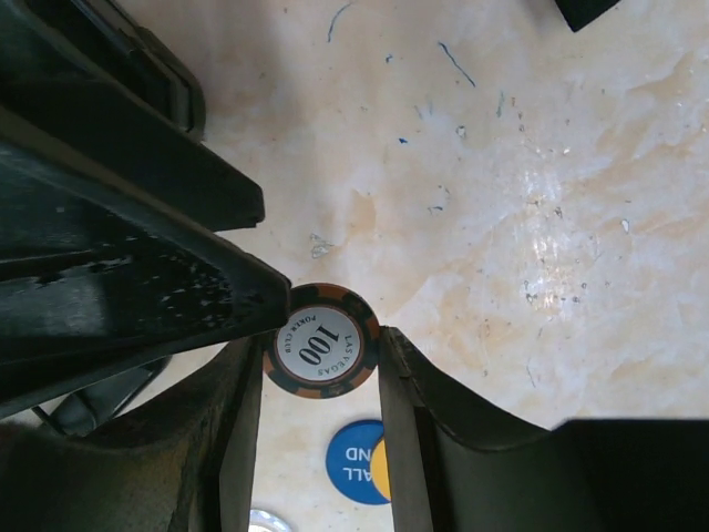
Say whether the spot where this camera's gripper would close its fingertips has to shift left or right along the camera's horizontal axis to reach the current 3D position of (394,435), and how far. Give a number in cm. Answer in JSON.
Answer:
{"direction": "right", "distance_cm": 1.8}

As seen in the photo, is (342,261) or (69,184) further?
(342,261)

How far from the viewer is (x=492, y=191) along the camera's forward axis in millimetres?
218

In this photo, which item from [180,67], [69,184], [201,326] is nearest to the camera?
[69,184]

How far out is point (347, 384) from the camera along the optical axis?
0.505 feet

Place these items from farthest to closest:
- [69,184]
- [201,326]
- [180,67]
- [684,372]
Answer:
1. [684,372]
2. [180,67]
3. [201,326]
4. [69,184]

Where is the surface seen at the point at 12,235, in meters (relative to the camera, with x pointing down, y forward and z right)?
(-0.005, 0.080, -0.059)

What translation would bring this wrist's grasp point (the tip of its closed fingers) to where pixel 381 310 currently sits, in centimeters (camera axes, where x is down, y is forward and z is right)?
(0.0, 8.6, 2.2)

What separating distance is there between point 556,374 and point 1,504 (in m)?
0.240

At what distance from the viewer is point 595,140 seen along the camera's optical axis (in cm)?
21.0

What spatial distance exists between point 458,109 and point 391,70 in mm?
34

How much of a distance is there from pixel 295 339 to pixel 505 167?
128 millimetres

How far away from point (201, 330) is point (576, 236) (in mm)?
180

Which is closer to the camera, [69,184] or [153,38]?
[69,184]

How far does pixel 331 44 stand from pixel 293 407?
17.7 centimetres

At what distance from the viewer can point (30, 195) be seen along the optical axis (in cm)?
7.8

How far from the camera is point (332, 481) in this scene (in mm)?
253

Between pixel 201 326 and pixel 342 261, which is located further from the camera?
pixel 342 261

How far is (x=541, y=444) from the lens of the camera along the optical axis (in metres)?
0.041

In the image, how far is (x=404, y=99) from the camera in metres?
0.212

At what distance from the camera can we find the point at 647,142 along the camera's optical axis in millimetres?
209

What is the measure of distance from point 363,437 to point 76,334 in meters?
0.181

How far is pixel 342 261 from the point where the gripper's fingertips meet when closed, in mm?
85

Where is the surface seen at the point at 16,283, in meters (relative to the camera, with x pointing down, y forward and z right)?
(0.003, 0.083, -0.061)

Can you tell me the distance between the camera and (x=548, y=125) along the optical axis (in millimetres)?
210

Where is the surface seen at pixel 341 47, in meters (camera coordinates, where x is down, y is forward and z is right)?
(-0.096, 0.209, -0.006)

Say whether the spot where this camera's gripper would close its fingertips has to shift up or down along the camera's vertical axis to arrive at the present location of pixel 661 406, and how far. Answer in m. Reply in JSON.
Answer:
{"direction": "down", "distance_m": 0.046}
